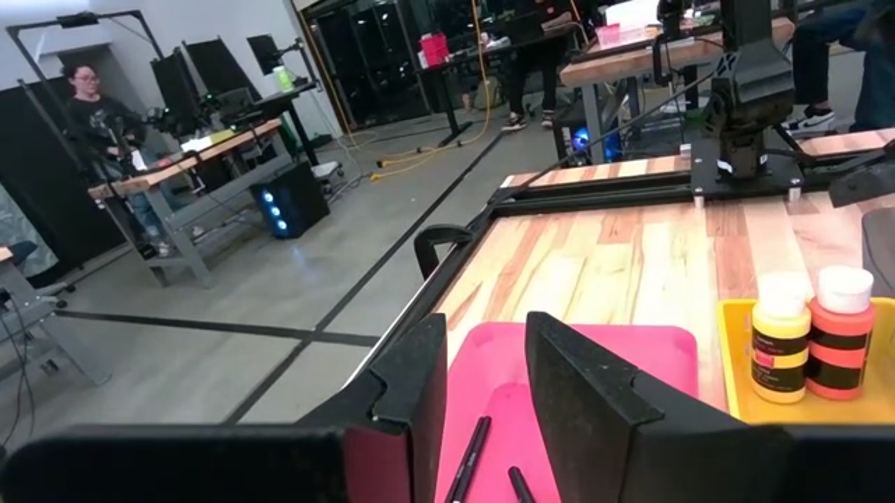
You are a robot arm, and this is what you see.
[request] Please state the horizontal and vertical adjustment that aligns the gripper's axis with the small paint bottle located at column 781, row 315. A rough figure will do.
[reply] 0.21 m right / 0.09 m down
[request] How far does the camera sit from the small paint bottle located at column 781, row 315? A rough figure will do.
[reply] ~0.30 m
